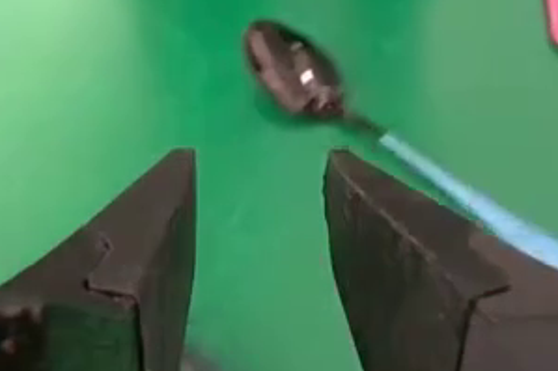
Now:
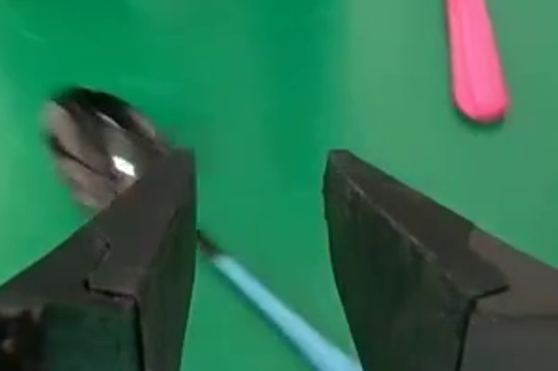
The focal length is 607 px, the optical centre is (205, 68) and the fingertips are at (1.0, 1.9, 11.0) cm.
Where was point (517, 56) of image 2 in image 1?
out of view
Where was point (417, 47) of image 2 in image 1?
[517, 0]
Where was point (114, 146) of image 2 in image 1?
[300, 64]
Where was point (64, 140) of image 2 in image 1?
[261, 57]
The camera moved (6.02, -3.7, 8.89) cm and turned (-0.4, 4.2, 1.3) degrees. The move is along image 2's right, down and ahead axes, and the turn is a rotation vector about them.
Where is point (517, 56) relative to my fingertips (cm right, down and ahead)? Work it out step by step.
Same point in image 1: out of view, so can't triangulate
Depth by eye ≈ 26.3 cm
Right of the camera ≈ 13.7 cm
Down from the camera ≈ -0.5 cm
Offset = (right, down, depth) − fingertips = (13.7, -0.5, 26.3) − (1.0, 1.9, 11.0) = (12.7, -2.4, 15.3) cm
Between the fingers? no
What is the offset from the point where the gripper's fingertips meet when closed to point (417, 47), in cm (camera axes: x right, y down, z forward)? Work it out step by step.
Same point in image 1: (517, 0)
Lens distortion: small
Without the rotation = (517, 0) rotated by (0.4, -4.2, -1.3) degrees = (461, -8)
Shift in y = -8 − 47 = -55 px
Pixels from centre = -8 − 68 = -76 px
Depth = (focal length × move down − pixels from centre × move ahead) ÷ shift = (607 × (-3.7) − (-76) × 8.89) ÷ (-55) = (-2245.9 − (-675.64)) ÷ (-55) = -1570.26 ÷ (-55) = 28.6 cm
Right of the camera = (x − centre x) × depth ÷ focal length = (417 − 205) × 28.6 ÷ 607 = 10.0 cm
Down from the camera = (y − centre y) × depth ÷ focal length = (47 − 68) × 28.6 ÷ 607 = -1.0 cm
Offset = (right, down, depth) − fingertips = (10.0, -1.0, 28.6) − (1.0, 1.9, 11.0) = (9.0, -2.9, 17.6) cm
Between the fingers? no
